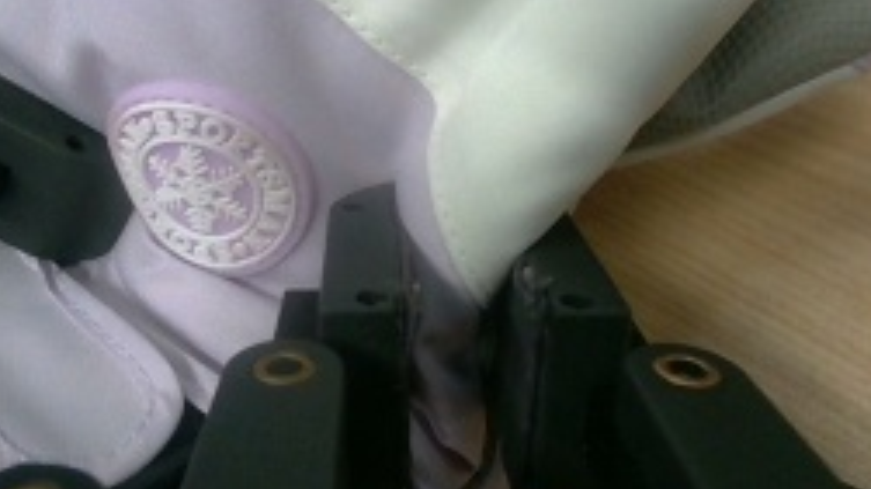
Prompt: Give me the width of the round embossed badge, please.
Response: 27 mm.

